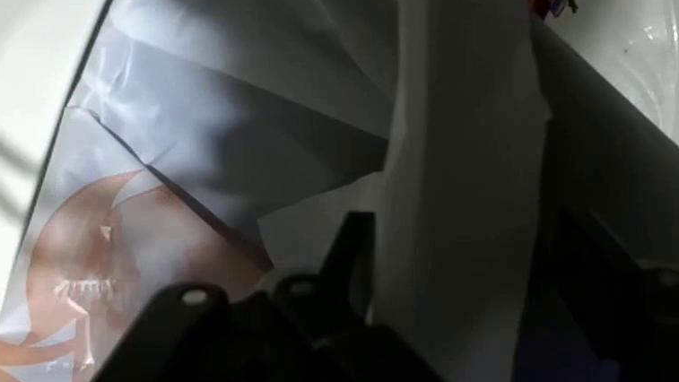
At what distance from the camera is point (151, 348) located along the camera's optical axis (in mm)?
104

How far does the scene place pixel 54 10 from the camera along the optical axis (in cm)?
29.9

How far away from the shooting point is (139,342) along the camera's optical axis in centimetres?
10.7

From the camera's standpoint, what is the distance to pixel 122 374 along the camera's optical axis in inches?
3.91

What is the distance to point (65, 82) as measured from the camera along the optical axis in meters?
0.298

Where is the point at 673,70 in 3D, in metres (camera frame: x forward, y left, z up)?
(0.538, -0.276, 0.100)

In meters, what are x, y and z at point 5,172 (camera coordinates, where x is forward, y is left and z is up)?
(0.289, 0.146, 0.008)

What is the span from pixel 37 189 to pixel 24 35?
70mm

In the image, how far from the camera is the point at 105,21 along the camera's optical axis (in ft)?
0.981

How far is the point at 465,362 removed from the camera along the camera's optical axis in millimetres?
139

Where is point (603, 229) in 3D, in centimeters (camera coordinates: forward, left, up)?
(14.7, -5.9, -0.8)

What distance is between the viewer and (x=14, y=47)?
294mm

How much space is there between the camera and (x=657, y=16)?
0.522 meters
